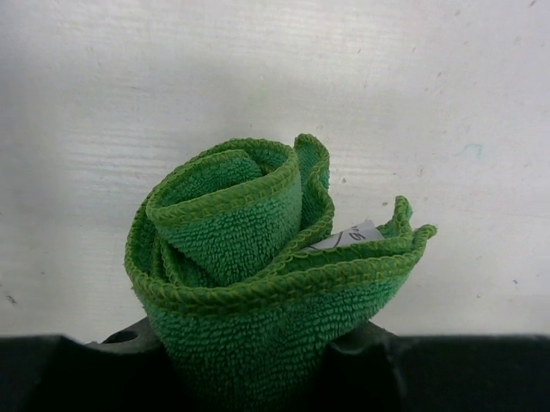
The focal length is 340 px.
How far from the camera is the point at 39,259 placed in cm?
18.8

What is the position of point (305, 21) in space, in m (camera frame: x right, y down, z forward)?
(0.012, -0.093, 0.165)

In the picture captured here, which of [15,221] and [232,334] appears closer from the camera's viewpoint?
[232,334]

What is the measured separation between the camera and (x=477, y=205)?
0.226 m

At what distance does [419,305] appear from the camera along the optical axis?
0.252 meters

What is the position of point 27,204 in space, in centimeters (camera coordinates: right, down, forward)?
(-13.4, -0.2, 17.5)

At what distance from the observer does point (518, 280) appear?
10.27 inches

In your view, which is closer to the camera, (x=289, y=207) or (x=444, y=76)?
(x=289, y=207)

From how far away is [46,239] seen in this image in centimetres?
18.4

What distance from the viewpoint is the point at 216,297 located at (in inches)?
2.61

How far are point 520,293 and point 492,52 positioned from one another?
0.190 m

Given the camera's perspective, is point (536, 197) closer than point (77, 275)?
No

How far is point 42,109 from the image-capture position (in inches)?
6.29

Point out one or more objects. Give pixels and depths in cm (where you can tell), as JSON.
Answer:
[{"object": "white label", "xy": [357, 234], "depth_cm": 9.0}, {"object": "green towel", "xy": [250, 275]}]

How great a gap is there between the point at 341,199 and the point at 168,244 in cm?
14.0

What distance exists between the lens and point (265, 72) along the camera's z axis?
17.1 cm

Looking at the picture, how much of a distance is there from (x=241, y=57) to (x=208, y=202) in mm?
116

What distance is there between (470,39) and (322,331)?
0.188 metres
